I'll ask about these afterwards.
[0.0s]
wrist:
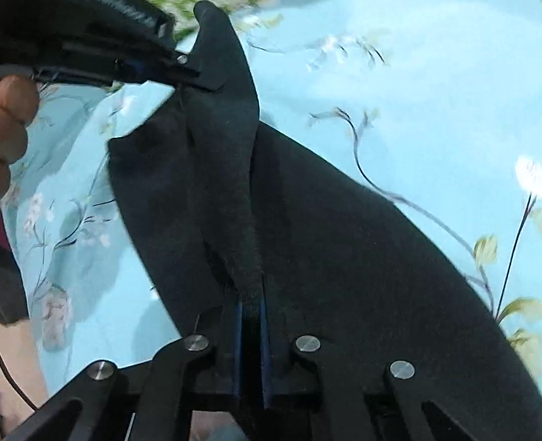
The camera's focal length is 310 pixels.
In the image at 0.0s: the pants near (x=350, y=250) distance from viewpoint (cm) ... 16
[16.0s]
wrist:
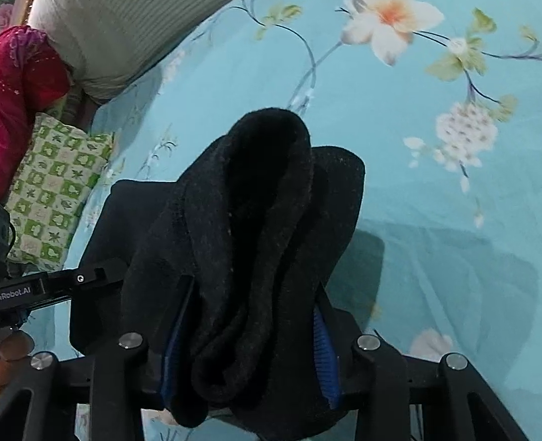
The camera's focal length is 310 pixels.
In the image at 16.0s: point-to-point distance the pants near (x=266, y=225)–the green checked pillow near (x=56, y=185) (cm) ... 58
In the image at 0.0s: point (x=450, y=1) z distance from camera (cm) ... 22
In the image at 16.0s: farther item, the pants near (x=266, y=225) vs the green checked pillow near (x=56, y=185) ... green checked pillow
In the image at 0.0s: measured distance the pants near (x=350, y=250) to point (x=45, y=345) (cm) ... 25
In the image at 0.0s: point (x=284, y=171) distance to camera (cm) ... 19
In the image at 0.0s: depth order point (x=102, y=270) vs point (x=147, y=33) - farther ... point (x=102, y=270)
